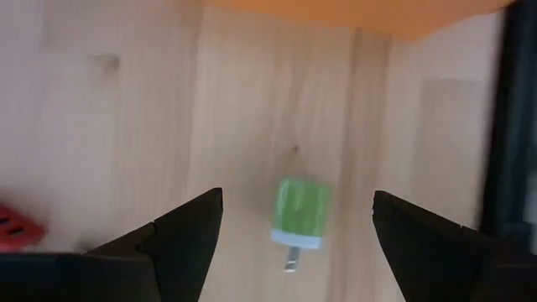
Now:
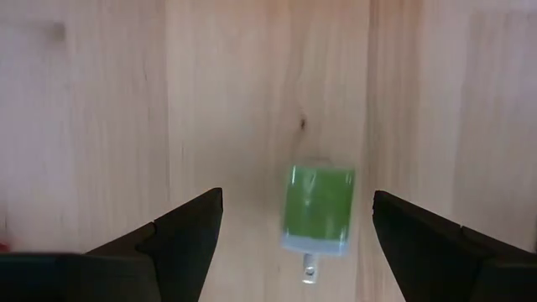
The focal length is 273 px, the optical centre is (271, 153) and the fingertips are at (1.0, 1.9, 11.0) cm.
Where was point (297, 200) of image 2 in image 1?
[288, 205]
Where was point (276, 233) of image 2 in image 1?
[268, 231]
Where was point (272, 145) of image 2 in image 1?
[269, 164]
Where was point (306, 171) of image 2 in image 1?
[296, 184]
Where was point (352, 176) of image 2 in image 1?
[329, 190]
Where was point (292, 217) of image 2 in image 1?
[284, 218]
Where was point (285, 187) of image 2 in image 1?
[279, 195]
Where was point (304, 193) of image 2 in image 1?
[294, 200]
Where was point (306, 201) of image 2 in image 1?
[295, 206]
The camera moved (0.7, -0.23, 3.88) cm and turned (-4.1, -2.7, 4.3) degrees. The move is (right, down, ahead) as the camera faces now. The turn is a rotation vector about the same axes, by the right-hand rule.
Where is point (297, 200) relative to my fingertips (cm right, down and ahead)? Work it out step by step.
In image 1: (288, 205)
Lens distortion: small
With the camera's turn undone = (288, 205) rotated by (4.1, 2.7, -4.3) degrees = (304, 183)
Shift in y = 183 - 200 = -17 px
Pixels from centre = 183 - 153 = 30 px
Depth = (focal length * move down - pixels from centre * move ahead) / shift = (273 * (-0.23) - 30 * 3.88) / (-17) = (-62.79 - 116.4) / (-17) = -179.19 / (-17) = 10.5 cm
Right of the camera = (x - centre x) * depth / focal length = (297 - 271) * 10.5 / 273 = 1.0 cm
Down from the camera = (y - centre y) * depth / focal length = (200 - 153) * 10.5 / 273 = 1.8 cm
Offset = (right, down, depth) - fingertips = (1.0, 1.8, 10.5) - (1.0, 1.9, 11.0) = (0.0, -0.1, -0.5) cm
Between the fingers? yes
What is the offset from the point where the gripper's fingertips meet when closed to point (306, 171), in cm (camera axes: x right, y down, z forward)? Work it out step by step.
In image 1: (296, 184)
Lens distortion: small
With the camera's turn undone = (296, 184) rotated by (4.1, 2.7, -4.3) degrees = (310, 162)
Shift in y = 162 - 171 = -9 px, too small to triangulate
Depth: about 11.0 cm
Right of the camera = (x - centre x) * depth / focal length = (306 - 271) * 11.0 / 273 = 1.4 cm
Down from the camera = (y - centre y) * depth / focal length = (171 - 153) * 11.0 / 273 = 0.7 cm
Offset = (right, down, depth) - fingertips = (1.4, 0.7, 11.0) - (1.0, 1.9, 11.0) = (0.4, -1.2, 0.0) cm
Between the fingers? maybe
